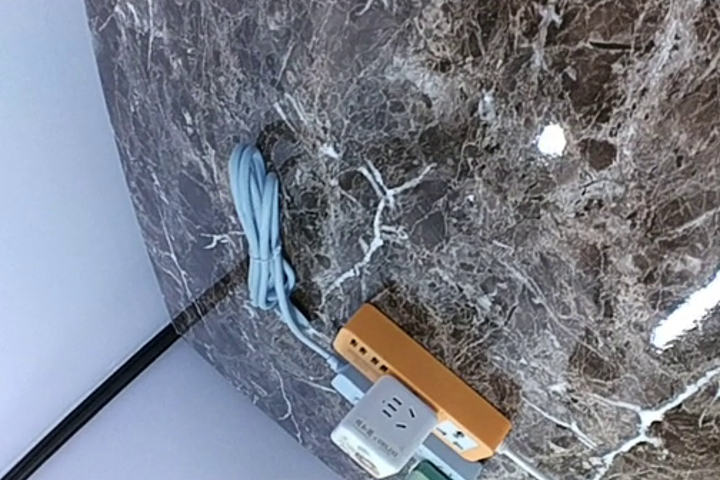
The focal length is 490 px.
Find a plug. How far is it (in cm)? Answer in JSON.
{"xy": [385, 429], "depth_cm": 34.4}
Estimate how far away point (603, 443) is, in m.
0.31
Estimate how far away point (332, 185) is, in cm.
32.7
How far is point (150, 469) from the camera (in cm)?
86.5
